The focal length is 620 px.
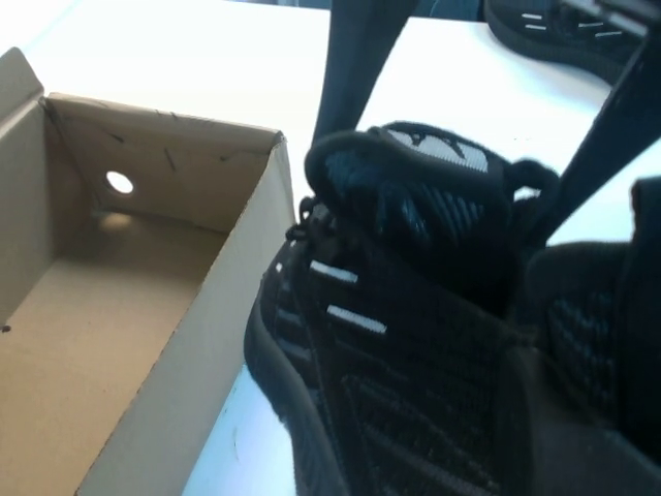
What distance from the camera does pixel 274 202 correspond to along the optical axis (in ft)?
1.50

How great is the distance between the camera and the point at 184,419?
1.292 feet

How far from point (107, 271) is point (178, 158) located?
125 mm

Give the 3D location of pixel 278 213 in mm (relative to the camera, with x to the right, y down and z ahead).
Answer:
(-37, -37, 471)

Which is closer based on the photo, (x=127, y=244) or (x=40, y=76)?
(x=127, y=244)

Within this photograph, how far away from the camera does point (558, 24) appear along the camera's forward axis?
0.71 metres

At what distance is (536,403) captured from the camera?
87 mm

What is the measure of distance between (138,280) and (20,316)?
0.326ft

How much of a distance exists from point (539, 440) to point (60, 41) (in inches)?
34.76

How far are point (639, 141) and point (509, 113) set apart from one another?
19.86 inches

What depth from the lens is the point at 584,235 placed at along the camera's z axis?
537 mm

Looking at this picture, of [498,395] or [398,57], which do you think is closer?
[498,395]

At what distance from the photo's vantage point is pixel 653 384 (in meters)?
0.09

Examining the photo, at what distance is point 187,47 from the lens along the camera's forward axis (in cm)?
78.7

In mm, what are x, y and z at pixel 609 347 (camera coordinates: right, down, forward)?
(40, 12, 90)

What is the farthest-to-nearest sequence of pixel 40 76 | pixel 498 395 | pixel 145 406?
pixel 40 76, pixel 145 406, pixel 498 395

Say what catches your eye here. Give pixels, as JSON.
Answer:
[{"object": "shoe", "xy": [413, 311]}]

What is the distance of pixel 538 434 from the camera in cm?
7.8
